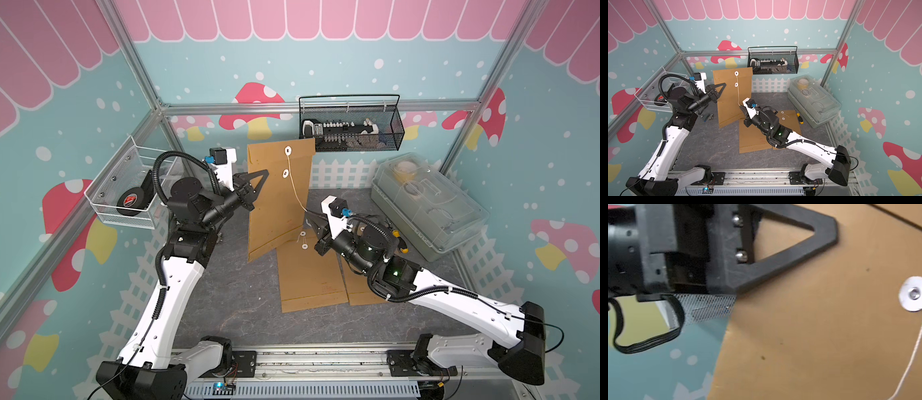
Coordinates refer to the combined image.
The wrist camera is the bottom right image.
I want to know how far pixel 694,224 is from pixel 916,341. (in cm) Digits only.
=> 16.2
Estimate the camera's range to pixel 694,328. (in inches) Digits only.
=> 25.8
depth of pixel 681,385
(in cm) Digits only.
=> 66.9
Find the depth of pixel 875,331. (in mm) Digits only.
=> 184
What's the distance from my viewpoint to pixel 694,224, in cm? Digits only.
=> 18.1
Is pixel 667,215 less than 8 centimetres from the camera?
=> No.
